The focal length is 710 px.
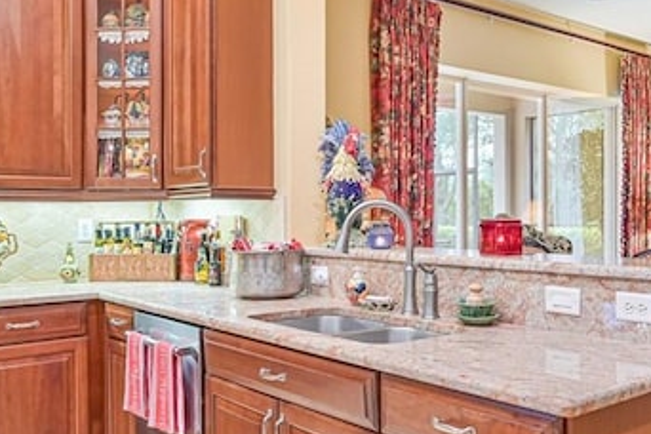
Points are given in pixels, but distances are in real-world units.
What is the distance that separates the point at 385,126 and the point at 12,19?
7.41 feet

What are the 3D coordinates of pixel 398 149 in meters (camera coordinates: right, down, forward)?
(0.51, -0.47, 4.88)

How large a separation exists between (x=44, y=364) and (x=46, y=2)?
178 cm

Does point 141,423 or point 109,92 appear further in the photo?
point 109,92

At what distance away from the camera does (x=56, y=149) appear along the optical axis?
12.4 ft

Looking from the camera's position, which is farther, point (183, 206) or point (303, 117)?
point (183, 206)

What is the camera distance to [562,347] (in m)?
1.97

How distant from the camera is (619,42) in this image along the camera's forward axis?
6711 mm

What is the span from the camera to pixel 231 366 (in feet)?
8.28

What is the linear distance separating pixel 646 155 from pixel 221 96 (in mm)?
4959

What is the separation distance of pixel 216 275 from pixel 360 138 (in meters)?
1.03

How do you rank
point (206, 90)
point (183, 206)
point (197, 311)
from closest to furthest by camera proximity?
point (197, 311)
point (206, 90)
point (183, 206)

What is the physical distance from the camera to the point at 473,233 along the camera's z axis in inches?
225

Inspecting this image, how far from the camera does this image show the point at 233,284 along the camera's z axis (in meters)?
3.31

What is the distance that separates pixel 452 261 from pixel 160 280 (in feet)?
6.57

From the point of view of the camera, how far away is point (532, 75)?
5.97 meters

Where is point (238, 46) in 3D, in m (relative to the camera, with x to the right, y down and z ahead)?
(-0.41, -0.83, 3.52)

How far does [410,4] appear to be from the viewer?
496 centimetres

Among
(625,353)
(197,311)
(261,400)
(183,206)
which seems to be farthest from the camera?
(183,206)

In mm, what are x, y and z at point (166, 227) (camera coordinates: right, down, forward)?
(-896, 60, 4195)

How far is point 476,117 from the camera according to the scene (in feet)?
19.5

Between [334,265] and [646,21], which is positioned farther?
[646,21]

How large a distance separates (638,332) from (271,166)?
210 cm
